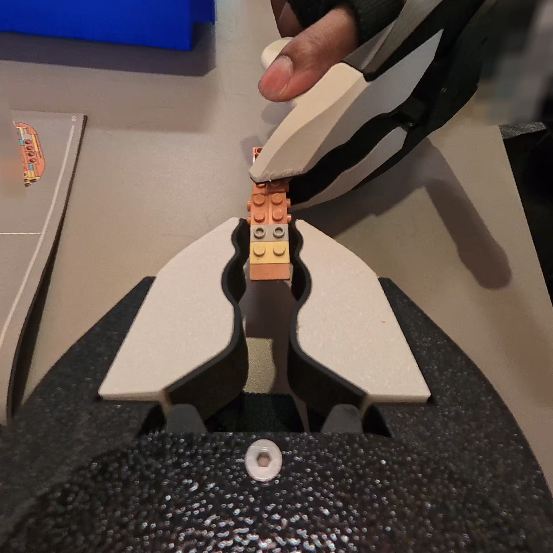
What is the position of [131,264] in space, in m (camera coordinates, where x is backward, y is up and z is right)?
(-0.171, 0.007, -0.083)

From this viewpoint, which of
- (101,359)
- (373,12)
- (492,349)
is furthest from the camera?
(492,349)

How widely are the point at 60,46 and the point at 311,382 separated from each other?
0.995ft

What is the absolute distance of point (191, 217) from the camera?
18.9 centimetres

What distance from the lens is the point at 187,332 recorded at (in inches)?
2.99

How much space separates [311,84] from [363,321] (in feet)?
0.32

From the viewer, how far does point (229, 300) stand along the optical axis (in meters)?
0.09

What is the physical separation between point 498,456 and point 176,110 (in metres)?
0.25

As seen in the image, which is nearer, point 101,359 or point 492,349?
point 101,359

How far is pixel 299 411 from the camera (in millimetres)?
162

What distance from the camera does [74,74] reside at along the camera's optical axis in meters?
0.21

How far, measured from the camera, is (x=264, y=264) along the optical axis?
0.13 m

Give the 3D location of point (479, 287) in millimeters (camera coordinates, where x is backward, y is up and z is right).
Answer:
(-211, -6, 135)

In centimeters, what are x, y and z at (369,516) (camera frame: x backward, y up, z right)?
(-4.7, -3.3, 1.3)

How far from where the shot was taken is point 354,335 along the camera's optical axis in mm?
77

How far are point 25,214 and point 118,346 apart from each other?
5.89 inches

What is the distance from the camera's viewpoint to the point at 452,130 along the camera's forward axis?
26.5 cm

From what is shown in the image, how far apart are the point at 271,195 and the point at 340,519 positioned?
11.3cm

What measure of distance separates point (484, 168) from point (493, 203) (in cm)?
3.6

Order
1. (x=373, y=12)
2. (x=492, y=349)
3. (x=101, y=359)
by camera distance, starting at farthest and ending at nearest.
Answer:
(x=492, y=349)
(x=373, y=12)
(x=101, y=359)

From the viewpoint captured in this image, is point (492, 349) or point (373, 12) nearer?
point (373, 12)

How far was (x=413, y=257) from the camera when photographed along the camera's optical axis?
0.21 metres
